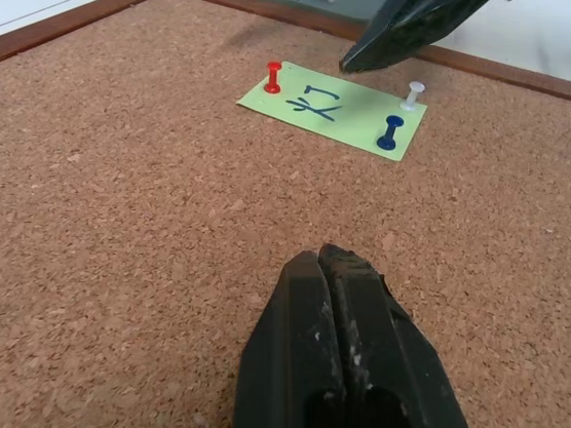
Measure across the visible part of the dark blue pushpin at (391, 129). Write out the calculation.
Real size ~ 1.4 cm
Opposite edges: (383, 149), (398, 116)
Size in the image = sqrt((398 - 383)**2 + (149 - 116)**2) = 36 px
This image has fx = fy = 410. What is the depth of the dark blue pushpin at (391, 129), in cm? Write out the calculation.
Depth = focal length * real size / size in the image = 410 * 1.4 / 36 = 15.9 cm
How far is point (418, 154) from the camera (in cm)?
15.7
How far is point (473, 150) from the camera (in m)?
0.163
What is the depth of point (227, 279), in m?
0.110
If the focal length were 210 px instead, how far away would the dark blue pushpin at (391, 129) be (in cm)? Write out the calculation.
Depth = focal length * real size / size in the image = 210 * 1.4 / 36 = 8.2 cm
